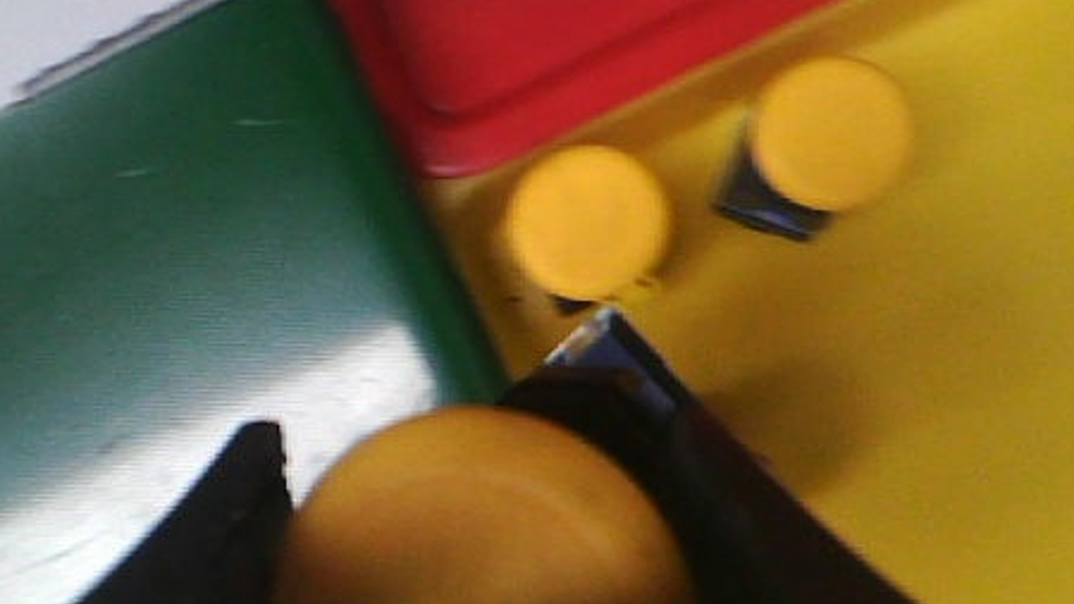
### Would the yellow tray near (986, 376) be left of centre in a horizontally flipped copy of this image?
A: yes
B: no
A

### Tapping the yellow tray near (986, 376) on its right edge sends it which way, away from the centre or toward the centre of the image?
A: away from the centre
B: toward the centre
B

